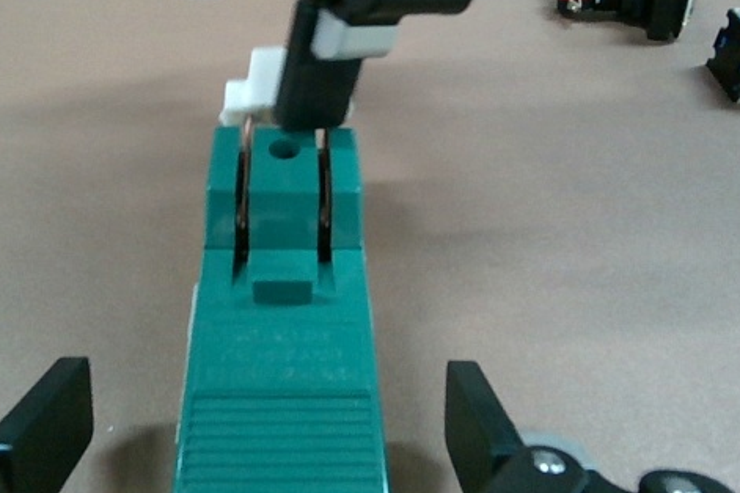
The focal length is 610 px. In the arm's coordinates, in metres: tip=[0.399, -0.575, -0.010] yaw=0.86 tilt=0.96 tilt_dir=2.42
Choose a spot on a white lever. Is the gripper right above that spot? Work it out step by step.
White lever: at (255, 88)
Spot straight below the gripper: (268, 395)
Gap right in the picture ≈ -0.004 m
Gap up in the picture ≈ 0.069 m
Picture right, in the arm's axes = (cos(yaw), sin(yaw)) = (cos(0.86), sin(0.86)) = (0.652, 0.758)
Picture up, in the arm's axes = (-sin(yaw), cos(yaw)) = (-0.758, 0.652)
Move = gap right × picture right + gap up × picture up = -0.004 × (0.652, 0.758) + 0.069 × (-0.758, 0.652) = (-0.055, 0.042) m
Goal = tip + move = (0.399, -0.575) + (-0.055, 0.042) = (0.344, -0.533) m
Length of the move = √((-0.055)² + 0.042²) = 0.069 m
Lined up (within 0.02 m)? 0.069 ≥ 0.02, so no
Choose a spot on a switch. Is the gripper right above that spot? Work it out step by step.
Switch: at (283, 365)
Spot straight below the gripper: (268, 395)
Gap right in the picture ≈ 0.005 m
Gap up in the picture ≈ -0.010 m, ignoring height (the point only appears above the landing spot because of the viewpoint)
Picture right, in the arm's axes = (cos(yaw), sin(yaw)) = (cos(0.86), sin(0.86)) = (0.652, 0.758)
Picture up, in the arm's axes = (-sin(yaw), cos(yaw)) = (-0.758, 0.652)
Move = gap right × picture right + gap up × picture up = 0.005 × (0.652, 0.758) + (-0.010) × (-0.758, 0.652) = (0.011, -0.003) m
Goal = tip + move = (0.399, -0.575) + (0.011, -0.003) = (0.410, -0.578) m
Length of the move = √(0.011² + (-0.003)²) = 0.011 m
Lined up (within 0.02 m)? 0.011 < 0.02, so yes
